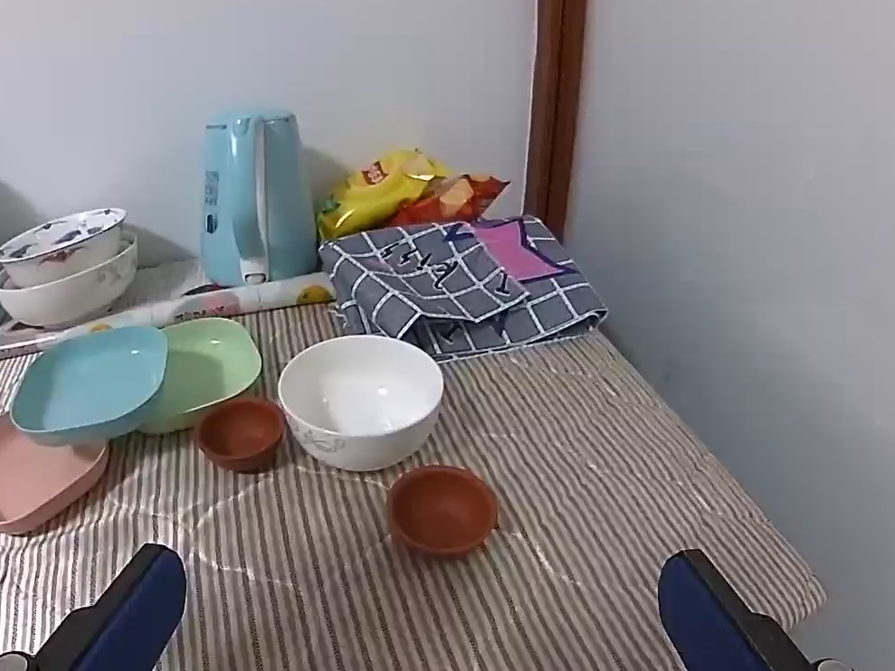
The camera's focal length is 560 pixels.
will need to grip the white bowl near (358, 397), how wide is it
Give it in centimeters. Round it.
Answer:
Probably around 12 centimeters.
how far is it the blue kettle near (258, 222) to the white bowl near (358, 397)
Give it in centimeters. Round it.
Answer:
It comes to 26 centimeters.
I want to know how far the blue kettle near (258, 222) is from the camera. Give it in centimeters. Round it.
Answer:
The blue kettle near (258, 222) sits about 57 centimeters away.
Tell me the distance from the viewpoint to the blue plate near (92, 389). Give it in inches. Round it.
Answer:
Roughly 17 inches.
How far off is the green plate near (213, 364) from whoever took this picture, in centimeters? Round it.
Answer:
Maybe 52 centimeters.
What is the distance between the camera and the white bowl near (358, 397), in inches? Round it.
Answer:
About 18 inches.
